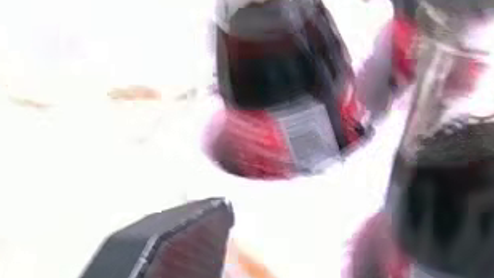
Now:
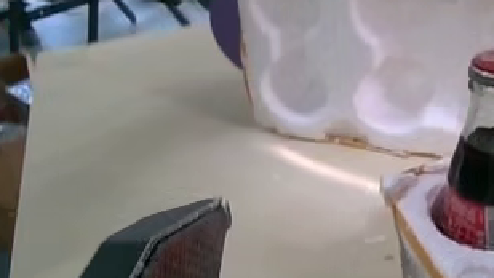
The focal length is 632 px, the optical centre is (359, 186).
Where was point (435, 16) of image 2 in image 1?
out of view
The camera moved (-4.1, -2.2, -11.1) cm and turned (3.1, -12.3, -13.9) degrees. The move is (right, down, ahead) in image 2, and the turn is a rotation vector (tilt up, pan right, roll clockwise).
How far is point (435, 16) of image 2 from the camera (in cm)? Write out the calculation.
Same point in image 1: out of view, so can't triangulate
Estimated depth ~ 46.7 cm
